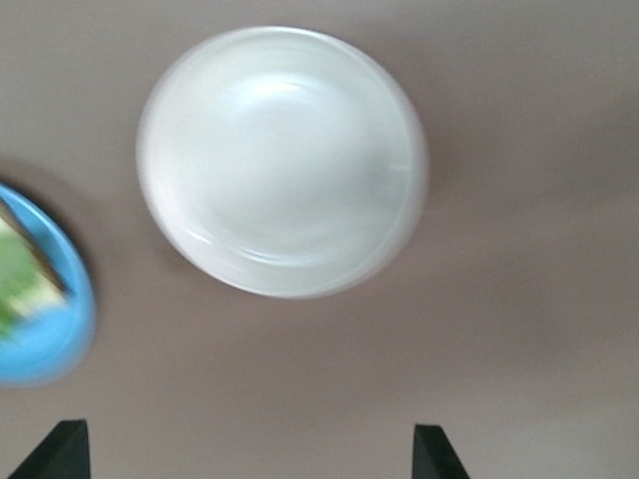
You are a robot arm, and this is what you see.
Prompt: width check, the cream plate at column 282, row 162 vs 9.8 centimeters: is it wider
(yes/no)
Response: Yes.

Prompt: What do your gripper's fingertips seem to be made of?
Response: They look like they're made of a dark, matte plastic or rubber.

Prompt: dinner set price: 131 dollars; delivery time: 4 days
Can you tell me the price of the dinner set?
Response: The dinner set's price is 131 dollars.

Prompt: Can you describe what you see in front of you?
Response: I'm looking at a plain greyish-brown surface with an empty, glossy white plate on it. At the left edge, partly out of view, is a blue plate holding something green, pale and brown that looks blurry. Two dark gripper fingertips show at the bottom of my view.

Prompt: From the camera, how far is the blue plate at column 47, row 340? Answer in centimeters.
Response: The depth is 49.1 centimeters.

